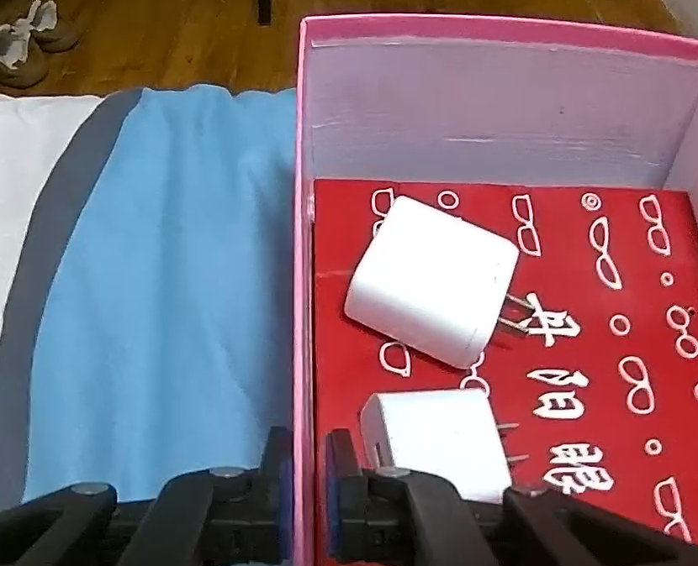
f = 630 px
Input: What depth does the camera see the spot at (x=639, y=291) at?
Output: 0.27 m.
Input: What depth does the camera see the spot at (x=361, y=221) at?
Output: 0.28 m.
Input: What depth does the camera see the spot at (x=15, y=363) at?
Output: 0.26 m.
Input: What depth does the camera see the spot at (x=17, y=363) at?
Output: 0.26 m.
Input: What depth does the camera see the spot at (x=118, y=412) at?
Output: 0.25 m.
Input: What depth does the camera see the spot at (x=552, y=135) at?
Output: 0.29 m.
